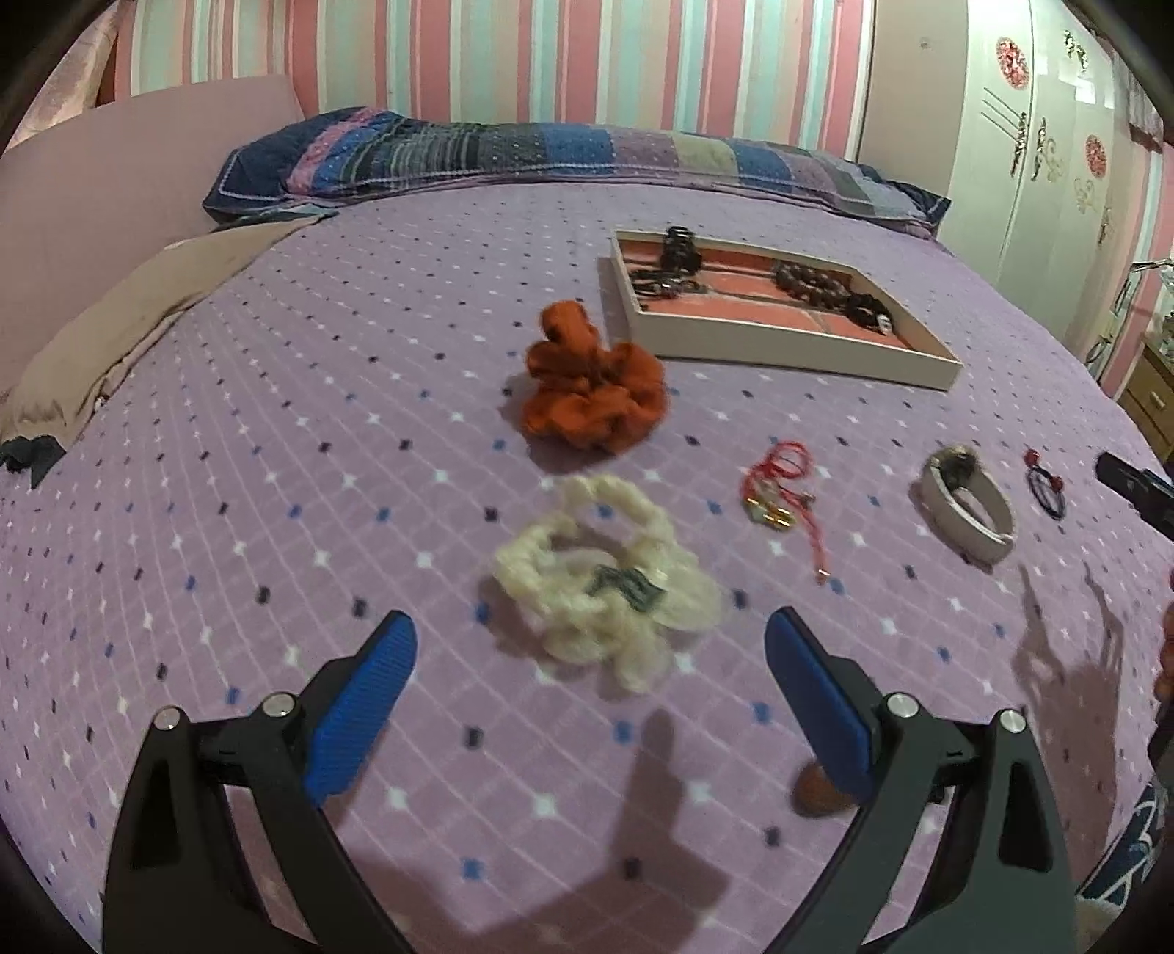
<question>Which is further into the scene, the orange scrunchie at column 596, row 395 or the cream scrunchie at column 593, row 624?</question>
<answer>The orange scrunchie</answer>
